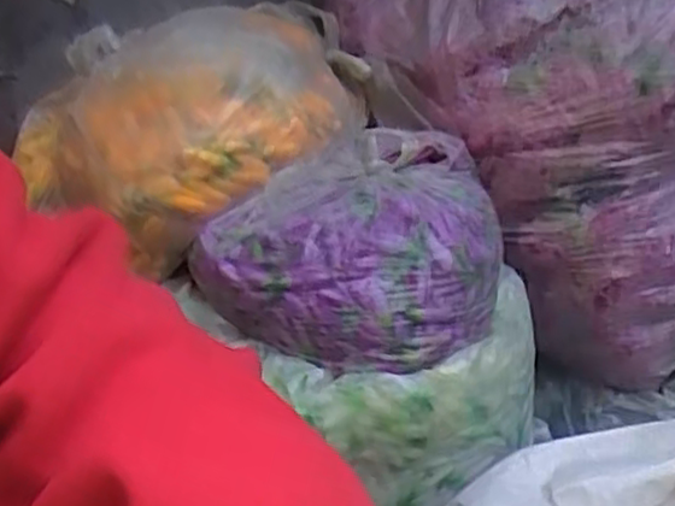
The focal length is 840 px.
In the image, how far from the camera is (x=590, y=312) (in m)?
0.905

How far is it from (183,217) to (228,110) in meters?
0.114

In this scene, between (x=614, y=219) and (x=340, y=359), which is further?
(x=614, y=219)

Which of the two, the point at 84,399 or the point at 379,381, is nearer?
the point at 84,399

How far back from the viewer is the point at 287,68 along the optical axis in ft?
2.800

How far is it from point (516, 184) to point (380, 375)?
0.262 metres

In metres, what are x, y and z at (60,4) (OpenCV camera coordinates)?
(-0.305, -0.275, 0.941)

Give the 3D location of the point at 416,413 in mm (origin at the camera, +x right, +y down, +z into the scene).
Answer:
(69, 141, 741)

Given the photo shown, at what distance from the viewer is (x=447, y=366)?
745mm

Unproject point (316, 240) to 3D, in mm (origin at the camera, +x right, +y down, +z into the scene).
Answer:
(-19, -11, 748)

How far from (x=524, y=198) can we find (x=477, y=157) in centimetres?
6.5

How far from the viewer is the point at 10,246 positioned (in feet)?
1.033

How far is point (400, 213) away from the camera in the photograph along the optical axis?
30.14 inches

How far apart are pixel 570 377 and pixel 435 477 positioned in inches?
10.93

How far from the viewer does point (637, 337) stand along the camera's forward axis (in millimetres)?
898

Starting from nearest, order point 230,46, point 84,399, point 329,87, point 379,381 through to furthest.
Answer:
point 84,399 → point 379,381 → point 230,46 → point 329,87

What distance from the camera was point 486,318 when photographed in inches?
30.44

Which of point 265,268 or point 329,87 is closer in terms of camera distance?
point 265,268

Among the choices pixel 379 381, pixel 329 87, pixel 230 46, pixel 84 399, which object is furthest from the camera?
pixel 329 87

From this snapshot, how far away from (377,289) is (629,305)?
307 millimetres

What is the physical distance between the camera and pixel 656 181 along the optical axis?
851 millimetres

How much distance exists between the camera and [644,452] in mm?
488

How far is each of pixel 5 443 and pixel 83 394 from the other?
39mm
